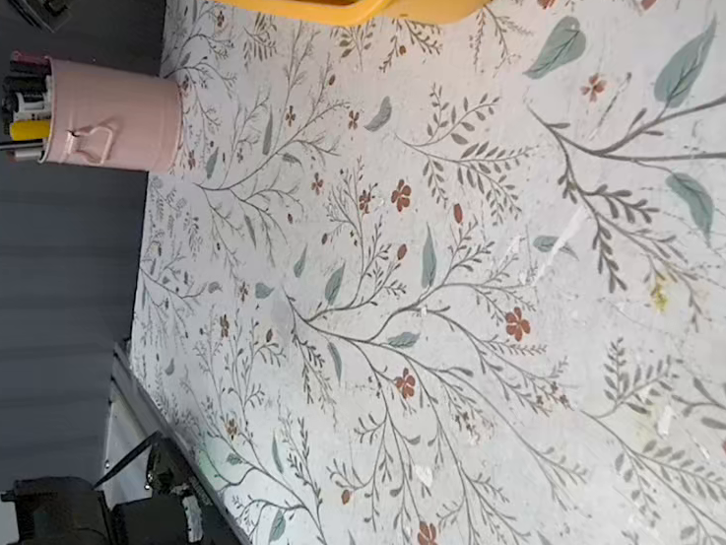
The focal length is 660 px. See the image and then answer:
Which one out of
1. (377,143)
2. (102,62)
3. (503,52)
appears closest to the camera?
(503,52)

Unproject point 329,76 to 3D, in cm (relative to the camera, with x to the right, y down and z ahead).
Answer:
(-2.1, -12.2, 43.2)

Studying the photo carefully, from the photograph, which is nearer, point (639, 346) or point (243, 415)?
point (639, 346)

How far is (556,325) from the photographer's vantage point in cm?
27.9

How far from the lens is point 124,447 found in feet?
2.642

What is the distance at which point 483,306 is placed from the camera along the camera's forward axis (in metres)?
0.315

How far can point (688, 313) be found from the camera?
0.229 meters

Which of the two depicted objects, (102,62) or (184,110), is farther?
(102,62)

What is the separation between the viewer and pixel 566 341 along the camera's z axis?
274 mm

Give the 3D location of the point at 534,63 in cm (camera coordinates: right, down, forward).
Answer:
(7.7, -8.8, 28.7)

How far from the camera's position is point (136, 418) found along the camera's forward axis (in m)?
0.766

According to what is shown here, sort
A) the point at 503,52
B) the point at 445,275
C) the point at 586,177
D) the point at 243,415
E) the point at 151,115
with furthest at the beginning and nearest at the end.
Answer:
the point at 151,115 > the point at 243,415 > the point at 445,275 > the point at 503,52 > the point at 586,177

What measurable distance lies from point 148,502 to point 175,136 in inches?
12.21

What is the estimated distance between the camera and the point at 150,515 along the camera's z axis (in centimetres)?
57.6

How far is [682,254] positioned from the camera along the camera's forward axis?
230 millimetres

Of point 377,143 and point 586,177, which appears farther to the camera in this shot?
point 377,143

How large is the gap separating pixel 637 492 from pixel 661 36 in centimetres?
15.9

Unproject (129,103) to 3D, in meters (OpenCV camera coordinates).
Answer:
(-0.214, -0.148, 0.624)

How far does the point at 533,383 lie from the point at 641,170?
0.323ft

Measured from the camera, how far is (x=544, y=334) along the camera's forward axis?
284 millimetres

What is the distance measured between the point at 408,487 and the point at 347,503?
0.213 ft

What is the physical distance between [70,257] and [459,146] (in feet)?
1.930

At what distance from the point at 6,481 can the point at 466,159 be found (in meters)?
0.732
